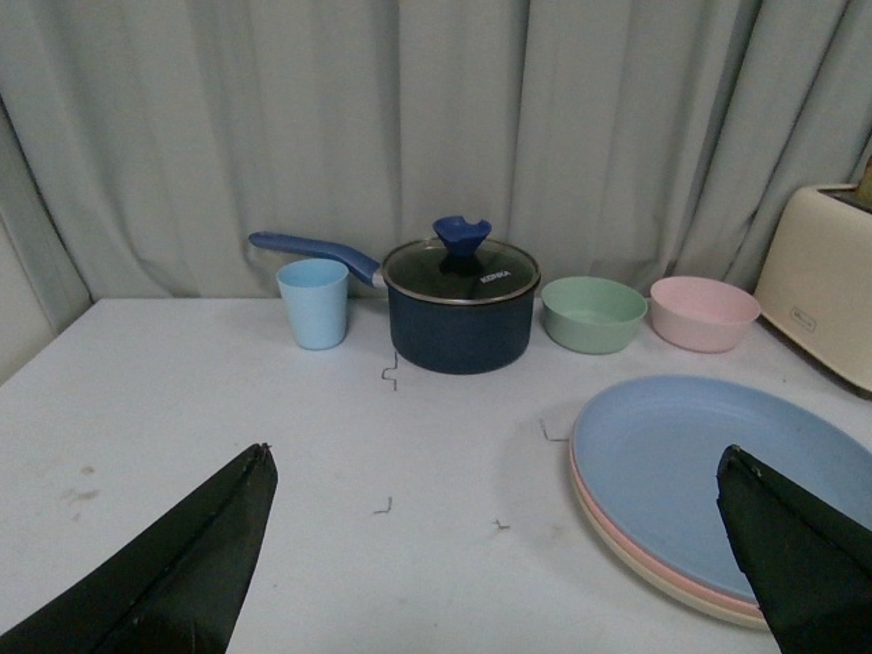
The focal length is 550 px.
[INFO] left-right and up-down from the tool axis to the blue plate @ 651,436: right by 178 mm and down by 240 mm
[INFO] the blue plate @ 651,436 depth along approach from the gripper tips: 283 mm
